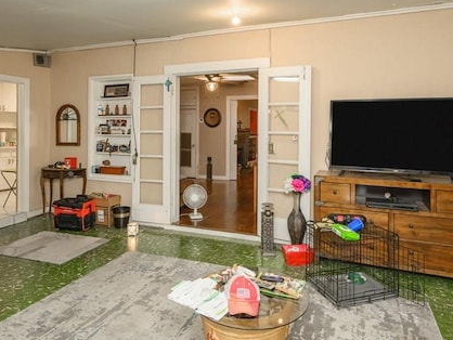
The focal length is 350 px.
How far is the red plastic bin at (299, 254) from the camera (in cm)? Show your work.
Edges: (282, 254), (313, 254)
Real size ≈ 31.5 cm
Apparent size = 313 - 282 = 31 px
Distance = focal length * real size / apparent size = 350 * 31.5 / 31 = 355.6 cm
